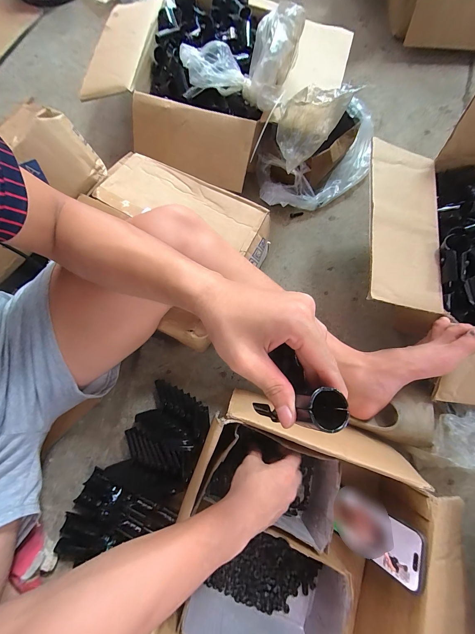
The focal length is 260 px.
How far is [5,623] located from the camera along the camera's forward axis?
0.207 metres

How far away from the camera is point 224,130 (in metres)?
0.524

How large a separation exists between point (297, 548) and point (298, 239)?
1.840ft

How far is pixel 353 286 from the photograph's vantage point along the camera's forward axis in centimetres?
57.0

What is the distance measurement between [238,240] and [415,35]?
29.56 inches

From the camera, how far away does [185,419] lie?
1.563ft

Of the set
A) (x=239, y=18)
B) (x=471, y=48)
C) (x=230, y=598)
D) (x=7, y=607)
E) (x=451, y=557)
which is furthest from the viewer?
(x=471, y=48)

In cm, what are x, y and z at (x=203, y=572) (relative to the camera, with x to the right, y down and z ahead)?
(-3.6, 26.4, 26.6)

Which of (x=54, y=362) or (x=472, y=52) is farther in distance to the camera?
(x=472, y=52)

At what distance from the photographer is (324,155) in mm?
549

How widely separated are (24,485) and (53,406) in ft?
0.372

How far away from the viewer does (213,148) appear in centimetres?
56.2

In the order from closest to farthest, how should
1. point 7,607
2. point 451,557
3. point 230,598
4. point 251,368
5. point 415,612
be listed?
point 251,368
point 7,607
point 415,612
point 451,557
point 230,598

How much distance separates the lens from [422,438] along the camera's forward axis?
1.433ft

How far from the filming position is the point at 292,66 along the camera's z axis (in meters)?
0.481

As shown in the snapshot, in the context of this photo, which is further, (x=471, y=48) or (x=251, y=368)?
(x=471, y=48)

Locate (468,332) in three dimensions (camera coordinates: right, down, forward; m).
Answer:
(0.345, 0.023, 0.390)

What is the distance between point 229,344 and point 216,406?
35.3 cm

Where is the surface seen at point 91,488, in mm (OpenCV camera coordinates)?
(-264, 310, 464)

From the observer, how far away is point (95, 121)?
2.258ft

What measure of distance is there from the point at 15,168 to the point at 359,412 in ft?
1.822

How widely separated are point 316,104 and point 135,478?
0.707 m

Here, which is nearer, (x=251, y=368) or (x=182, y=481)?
(x=251, y=368)
